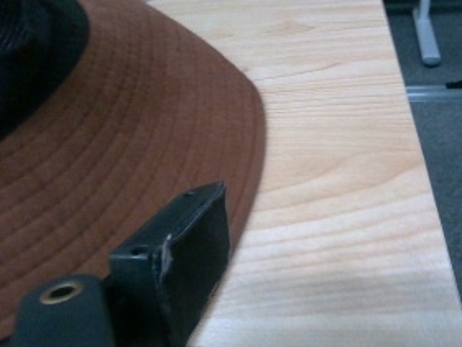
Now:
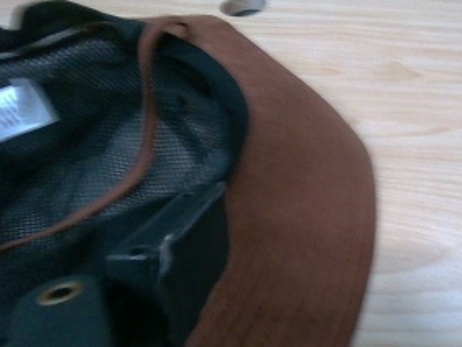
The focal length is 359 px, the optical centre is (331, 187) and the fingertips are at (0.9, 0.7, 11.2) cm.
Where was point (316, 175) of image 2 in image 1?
[192, 104]
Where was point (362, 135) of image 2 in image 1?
[254, 79]
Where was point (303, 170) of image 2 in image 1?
[176, 100]
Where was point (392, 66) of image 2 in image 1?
[285, 24]
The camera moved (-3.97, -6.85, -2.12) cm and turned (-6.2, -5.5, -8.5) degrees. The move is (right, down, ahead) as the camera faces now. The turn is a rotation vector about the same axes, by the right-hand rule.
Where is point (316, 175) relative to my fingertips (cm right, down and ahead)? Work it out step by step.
Match in image 1: (192, 104)
Lens distortion: small
With the camera's turn undone = (192, 104) rotated by (6.2, 5.5, 8.5) degrees = (243, 48)
Disparity in y = 48 - 175 = -127 px
Pixels from centre = 48 - 187 = -139 px
Depth = (focal length · move down - pixels from centre · move ahead) / disparity = (359 · (-6.85) - (-139) · (-2.12)) / (-127) = (-2459.15 - 294.68) / (-127) = -2753.83 / (-127) = 21.7 cm
Right of the camera = (x - centre x) · depth / focal length = (316 - 331) · 21.7 / 359 = -0.9 cm
Down from the camera = (y - centre y) · depth / focal length = (175 - 187) · 21.7 / 359 = -0.7 cm
Offset = (right, down, depth) - fingertips = (-0.9, -0.7, 21.7) - (0.9, 0.7, 11.2) = (-1.8, -1.4, 10.5) cm
Between the fingers? no
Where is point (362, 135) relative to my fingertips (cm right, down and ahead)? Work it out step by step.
Match in image 1: (254, 79)
Lens distortion: small
With the camera's turn undone = (254, 79) rotated by (6.2, 5.5, 8.5) degrees = (307, 29)
Disparity in y = 29 - 135 = -106 px
Pixels from centre = 29 - 187 = -158 px
Depth = (focal length · move down - pixels from centre · move ahead) / disparity = (359 · (-6.85) - (-158) · (-2.12)) / (-106) = (-2459.15 - 334.96) / (-106) = -2794.11 / (-106) = 26.4 cm
Right of the camera = (x - centre x) · depth / focal length = (362 - 331) · 26.4 / 359 = 2.3 cm
Down from the camera = (y - centre y) · depth / focal length = (135 - 187) · 26.4 / 359 = -3.8 cm
Offset = (right, down, depth) - fingertips = (2.3, -3.8, 26.4) - (0.9, 0.7, 11.2) = (1.4, -4.5, 15.2) cm
Between the fingers? no
